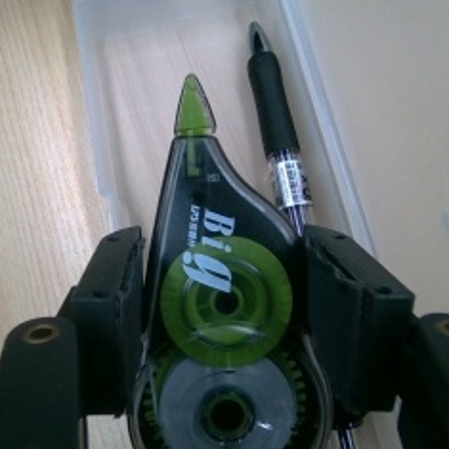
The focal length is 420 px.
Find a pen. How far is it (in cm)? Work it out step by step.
Position in the image: (277, 134)
Edge pixels: (261, 131), (293, 124)
Span in the image = √((293 - 261)² + (131 - 124)²) = 33 px
Real span ≈ 1.1 cm
Distance = focal length × real span / span in the image = 420 × 1.1 / 33 = 14.0 cm
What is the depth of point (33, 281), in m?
0.143
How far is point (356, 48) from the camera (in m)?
0.156
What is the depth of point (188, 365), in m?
0.089
